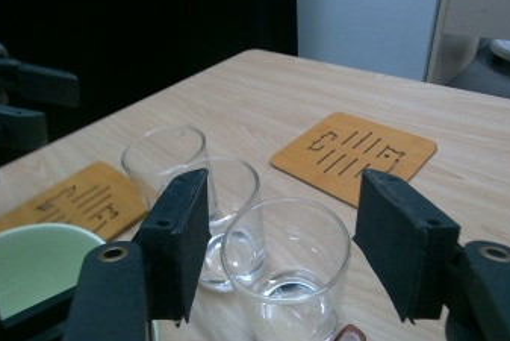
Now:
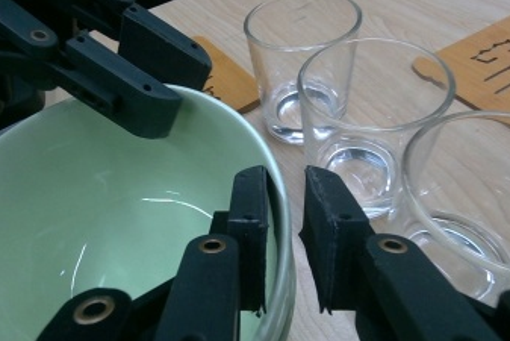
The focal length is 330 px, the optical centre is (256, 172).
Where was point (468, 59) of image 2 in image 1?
[305, 150]
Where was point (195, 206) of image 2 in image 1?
hidden
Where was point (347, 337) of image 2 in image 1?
out of view
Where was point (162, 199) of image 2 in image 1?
hidden
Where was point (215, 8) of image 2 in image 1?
[113, 134]
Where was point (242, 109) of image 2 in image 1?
[138, 219]
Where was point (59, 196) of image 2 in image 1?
out of view
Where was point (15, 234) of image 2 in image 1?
out of view
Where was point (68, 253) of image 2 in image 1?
out of view
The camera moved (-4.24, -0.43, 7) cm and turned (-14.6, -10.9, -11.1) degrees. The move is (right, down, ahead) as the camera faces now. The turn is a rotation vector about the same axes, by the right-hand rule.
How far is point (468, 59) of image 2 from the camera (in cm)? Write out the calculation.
Same point in image 1: (305, 150)
Lens distortion: small
With the camera's turn undone = (305, 150) rotated by (14.6, 10.9, 11.1) degrees = (388, 77)
Disparity in x = 388 - 468 = -80 px
Pixels from centre = 388 - 256 = 132 px
Depth = (focal length * move right - pixels from centre * move ahead) / disparity = (330 * (-4.24) - 132 * 7) / (-80) = (-1399.2 - 924) / (-80) = -2323.2 / (-80) = 29.0 cm
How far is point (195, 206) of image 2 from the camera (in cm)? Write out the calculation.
Same point in image 1: hidden, so can't triangulate
Depth by eye ~ 17.6 cm
